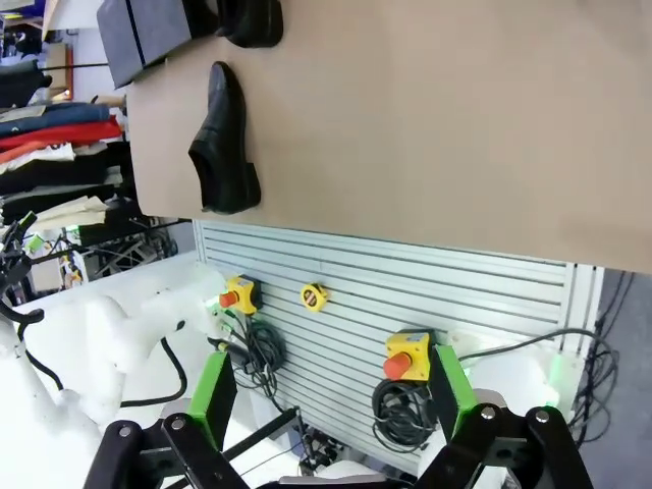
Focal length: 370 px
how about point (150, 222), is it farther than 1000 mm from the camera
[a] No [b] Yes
b
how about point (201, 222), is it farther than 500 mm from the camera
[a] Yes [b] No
a
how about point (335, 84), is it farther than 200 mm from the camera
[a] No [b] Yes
b
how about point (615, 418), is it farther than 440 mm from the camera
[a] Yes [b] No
a
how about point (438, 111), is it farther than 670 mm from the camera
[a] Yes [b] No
b
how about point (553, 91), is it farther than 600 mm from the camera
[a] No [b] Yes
a
